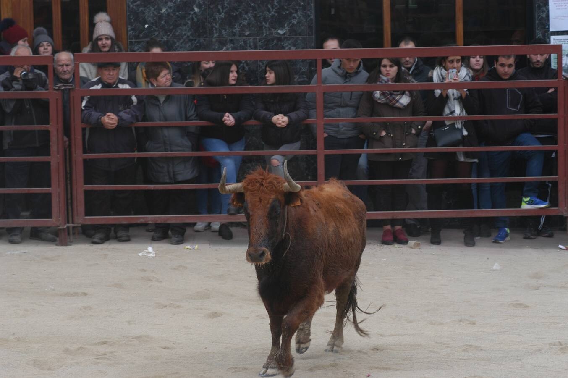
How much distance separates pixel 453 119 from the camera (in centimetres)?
1892

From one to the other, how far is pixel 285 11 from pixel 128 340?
29.6 feet

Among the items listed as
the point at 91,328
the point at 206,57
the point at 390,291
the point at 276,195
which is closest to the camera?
the point at 276,195

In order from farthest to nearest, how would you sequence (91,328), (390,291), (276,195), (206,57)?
(206,57), (390,291), (91,328), (276,195)

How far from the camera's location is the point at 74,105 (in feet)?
61.7

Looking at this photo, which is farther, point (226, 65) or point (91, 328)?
point (226, 65)

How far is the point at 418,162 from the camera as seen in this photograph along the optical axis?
20.0 metres

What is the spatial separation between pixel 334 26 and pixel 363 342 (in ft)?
29.6

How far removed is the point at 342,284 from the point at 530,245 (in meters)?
6.86

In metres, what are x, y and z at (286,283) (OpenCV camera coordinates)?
(0.02, 0.64, 11.31)

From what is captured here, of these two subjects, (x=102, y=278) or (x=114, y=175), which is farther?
(x=114, y=175)

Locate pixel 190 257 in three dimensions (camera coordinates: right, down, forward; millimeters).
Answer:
(-1023, 745, 18062)

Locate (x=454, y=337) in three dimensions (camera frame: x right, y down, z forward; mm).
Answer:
(1351, 1170, 13078)

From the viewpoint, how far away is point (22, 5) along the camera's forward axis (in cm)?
2122

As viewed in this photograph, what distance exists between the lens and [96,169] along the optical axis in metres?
19.2

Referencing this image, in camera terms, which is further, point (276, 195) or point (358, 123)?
point (358, 123)

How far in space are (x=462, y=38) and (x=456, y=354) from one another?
10.1 meters

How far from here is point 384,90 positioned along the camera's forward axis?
18.9m

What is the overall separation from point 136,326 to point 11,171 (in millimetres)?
5831

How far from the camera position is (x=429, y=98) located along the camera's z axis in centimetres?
1942

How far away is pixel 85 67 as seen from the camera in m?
19.7

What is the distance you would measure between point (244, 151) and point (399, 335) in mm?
6113

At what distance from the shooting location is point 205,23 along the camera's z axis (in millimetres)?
21031
